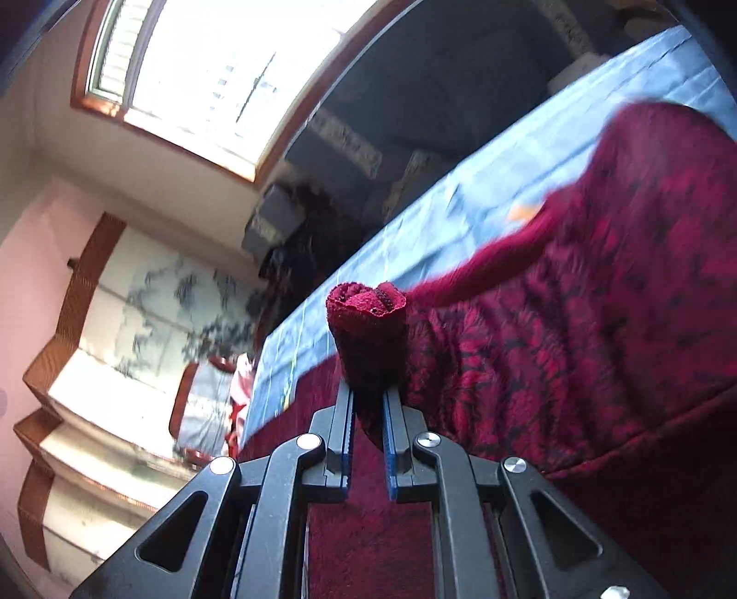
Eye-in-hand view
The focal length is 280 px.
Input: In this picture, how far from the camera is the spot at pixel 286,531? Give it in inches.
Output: roughly 1.8 inches
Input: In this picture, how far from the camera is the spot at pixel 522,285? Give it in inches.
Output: roughly 6.6 inches
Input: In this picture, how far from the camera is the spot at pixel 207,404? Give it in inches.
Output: roughly 54.3 inches
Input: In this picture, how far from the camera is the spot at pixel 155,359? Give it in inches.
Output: roughly 61.9 inches
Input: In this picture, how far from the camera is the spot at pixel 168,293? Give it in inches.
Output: roughly 65.6 inches
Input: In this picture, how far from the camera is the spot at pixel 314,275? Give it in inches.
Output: roughly 37.9 inches
